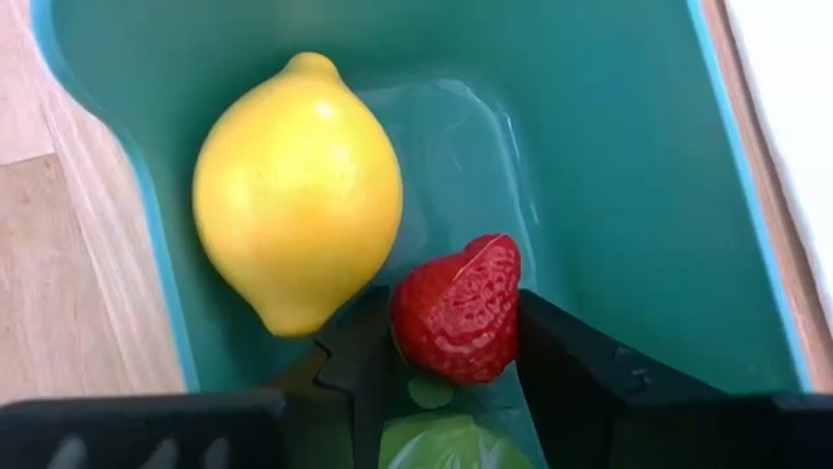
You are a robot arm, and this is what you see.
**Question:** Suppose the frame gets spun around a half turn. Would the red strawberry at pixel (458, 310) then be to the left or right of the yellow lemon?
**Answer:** left

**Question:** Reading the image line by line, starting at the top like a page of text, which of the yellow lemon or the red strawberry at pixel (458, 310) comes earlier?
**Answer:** the yellow lemon

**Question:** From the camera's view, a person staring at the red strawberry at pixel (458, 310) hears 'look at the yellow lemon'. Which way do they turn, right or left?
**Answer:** left

